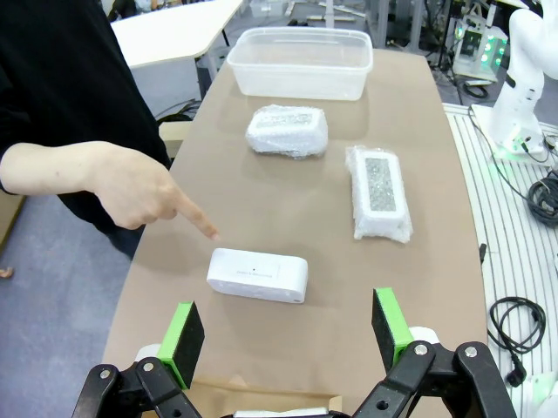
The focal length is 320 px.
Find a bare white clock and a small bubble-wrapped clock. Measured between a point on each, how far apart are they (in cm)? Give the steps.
Bare white clock: at (257, 275), depth ~ 40.8 cm
Small bubble-wrapped clock: at (287, 131), depth ~ 56.3 cm
Difference in the image plane ~ 23.5 cm
Depth difference = 56.3 - 40.8 = 15.5 cm
Distance = sqrt(difference in the image plane**2 + depth difference**2) = sqrt(23.5**2 + 15.5**2) = 28.2 cm
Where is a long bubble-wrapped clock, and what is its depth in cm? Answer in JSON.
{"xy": [377, 191], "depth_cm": 48.9}
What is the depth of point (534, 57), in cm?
52.4
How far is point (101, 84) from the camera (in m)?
0.488
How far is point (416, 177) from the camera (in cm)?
56.7
